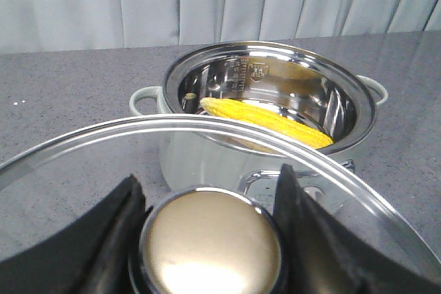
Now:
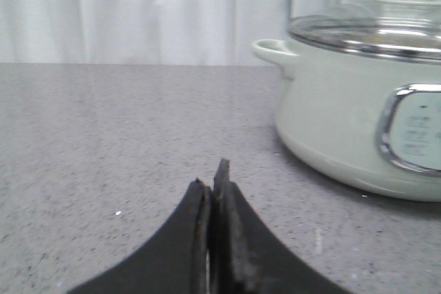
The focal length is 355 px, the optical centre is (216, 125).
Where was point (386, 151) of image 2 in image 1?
hidden
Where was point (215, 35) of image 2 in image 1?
[100, 19]
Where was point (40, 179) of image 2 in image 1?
out of view
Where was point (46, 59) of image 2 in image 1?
out of view
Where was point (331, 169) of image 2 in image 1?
hidden
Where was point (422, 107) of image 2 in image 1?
[267, 188]
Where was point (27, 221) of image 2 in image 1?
out of view
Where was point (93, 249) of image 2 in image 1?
out of view
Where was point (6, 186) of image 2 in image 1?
out of view
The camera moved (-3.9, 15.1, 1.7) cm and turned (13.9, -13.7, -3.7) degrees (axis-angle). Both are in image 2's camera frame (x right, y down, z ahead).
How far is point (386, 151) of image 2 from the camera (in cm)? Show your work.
Same point in image 1: hidden, so can't triangulate
Estimated depth ≈ 28.6 cm
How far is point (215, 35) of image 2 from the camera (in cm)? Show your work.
Same point in image 1: (100, 19)
Lens distortion: small
Corrected for the turn = (100, 19) rotated by (-13.9, 13.7, 3.7) degrees = (196, 107)
Shift in y = 107 − 35 = 72 px
Pixels from centre = 107 − 125 = -18 px
Depth = (focal length × move down − pixels from centre × move ahead) ÷ shift = (355 × 15.1 − (-18) × 1.7) ÷ 72 = (5360.5 − (-30.6)) ÷ 72 = 5391.1 ÷ 72 = 74.9 cm
